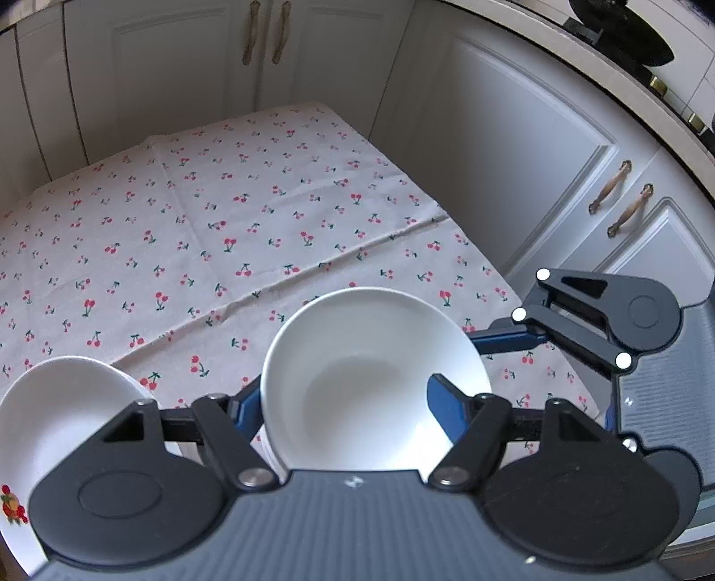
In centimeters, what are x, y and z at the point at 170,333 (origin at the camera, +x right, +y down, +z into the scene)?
(-14.8, 2.6, 23.7)

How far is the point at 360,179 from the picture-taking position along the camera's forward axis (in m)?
0.387

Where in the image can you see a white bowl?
[358, 371]

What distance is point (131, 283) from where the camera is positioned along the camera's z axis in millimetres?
249

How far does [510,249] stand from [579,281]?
2.075ft

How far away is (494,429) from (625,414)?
110 millimetres

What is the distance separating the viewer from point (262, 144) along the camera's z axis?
387mm

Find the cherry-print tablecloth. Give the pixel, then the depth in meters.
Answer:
[224,224], 0.306 meters

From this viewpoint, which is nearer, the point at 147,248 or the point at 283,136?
the point at 147,248

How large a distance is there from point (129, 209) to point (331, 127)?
0.302 meters

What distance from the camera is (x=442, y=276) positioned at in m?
0.334

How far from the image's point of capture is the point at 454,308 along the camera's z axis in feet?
1.037

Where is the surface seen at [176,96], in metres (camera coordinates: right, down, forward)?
(-0.328, -0.375, 0.462)

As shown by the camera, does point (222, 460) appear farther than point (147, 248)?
No

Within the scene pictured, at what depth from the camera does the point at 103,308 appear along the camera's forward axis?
22.9cm

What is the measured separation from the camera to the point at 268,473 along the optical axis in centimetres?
6.3

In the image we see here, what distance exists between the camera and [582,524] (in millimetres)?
39

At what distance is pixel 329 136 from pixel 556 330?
390 mm

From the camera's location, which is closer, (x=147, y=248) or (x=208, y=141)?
(x=147, y=248)
